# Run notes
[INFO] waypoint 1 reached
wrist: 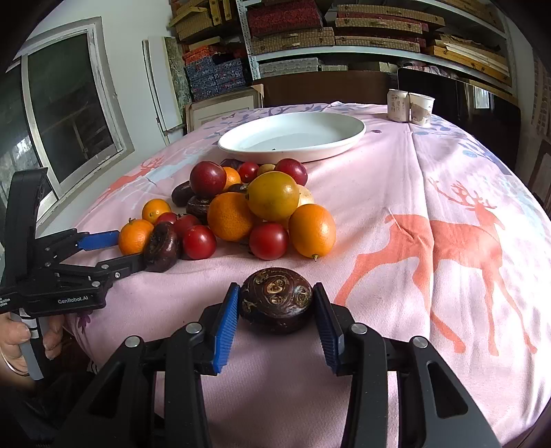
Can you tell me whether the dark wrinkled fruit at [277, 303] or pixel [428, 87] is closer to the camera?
dark wrinkled fruit at [277, 303]

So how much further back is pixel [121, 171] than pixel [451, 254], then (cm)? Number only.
91.5

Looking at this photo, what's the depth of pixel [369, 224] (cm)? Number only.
17.1

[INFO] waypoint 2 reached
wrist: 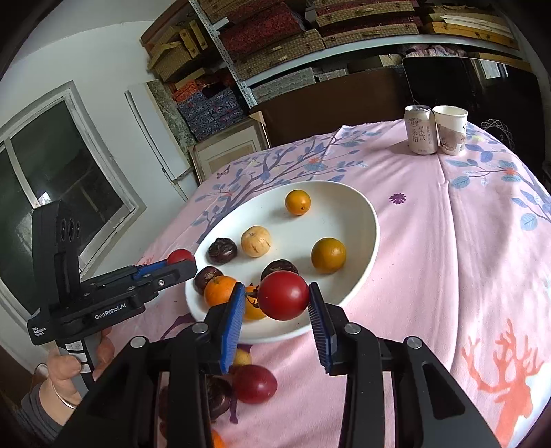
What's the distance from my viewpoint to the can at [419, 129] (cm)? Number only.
28.6

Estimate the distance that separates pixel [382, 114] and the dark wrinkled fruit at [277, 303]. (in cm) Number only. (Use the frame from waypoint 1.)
62.9

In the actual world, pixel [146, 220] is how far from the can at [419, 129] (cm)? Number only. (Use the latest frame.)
147.2

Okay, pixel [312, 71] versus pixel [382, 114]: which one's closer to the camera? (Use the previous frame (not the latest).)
pixel [382, 114]

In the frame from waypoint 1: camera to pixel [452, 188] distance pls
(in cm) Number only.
19.3

